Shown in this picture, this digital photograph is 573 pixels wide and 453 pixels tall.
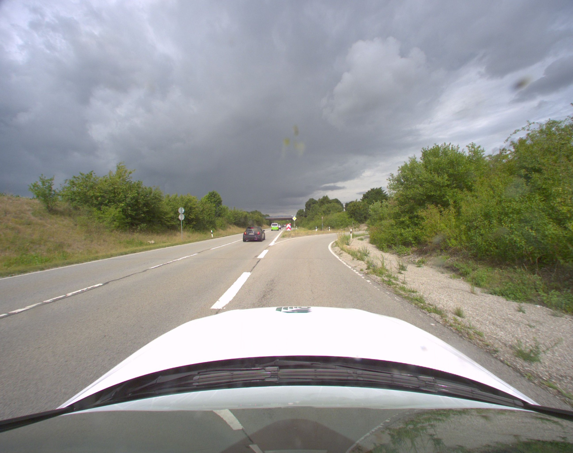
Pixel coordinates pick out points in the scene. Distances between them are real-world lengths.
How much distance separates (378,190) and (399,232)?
175 ft

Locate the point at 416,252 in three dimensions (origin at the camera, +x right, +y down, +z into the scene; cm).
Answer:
(616, 130, 1045)

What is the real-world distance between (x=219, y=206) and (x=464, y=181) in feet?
138

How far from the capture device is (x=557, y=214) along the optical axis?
5.94 metres

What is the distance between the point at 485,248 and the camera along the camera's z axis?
7.09 m

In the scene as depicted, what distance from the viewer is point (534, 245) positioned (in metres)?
5.70

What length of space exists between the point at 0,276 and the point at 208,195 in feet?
128

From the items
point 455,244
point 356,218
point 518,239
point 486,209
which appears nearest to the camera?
point 518,239

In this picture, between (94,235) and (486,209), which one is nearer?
(486,209)

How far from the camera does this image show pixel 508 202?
6732mm

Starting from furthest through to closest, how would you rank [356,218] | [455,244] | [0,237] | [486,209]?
[356,218], [0,237], [455,244], [486,209]

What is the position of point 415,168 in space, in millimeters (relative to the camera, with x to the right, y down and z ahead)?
(6980, -3138, 11982)

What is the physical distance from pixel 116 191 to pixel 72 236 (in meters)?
6.40

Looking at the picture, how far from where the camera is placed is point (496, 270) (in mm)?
6176

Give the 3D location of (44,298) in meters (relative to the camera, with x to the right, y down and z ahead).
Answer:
(-5.23, 1.54, 4.56)

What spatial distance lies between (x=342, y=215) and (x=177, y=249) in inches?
1604

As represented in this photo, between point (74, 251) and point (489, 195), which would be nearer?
point (489, 195)

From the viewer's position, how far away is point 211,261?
8.98 metres

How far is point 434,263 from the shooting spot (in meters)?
8.41

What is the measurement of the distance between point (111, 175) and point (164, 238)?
7657 mm

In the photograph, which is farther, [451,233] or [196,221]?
[196,221]

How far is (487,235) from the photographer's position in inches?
266

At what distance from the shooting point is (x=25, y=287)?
5415mm
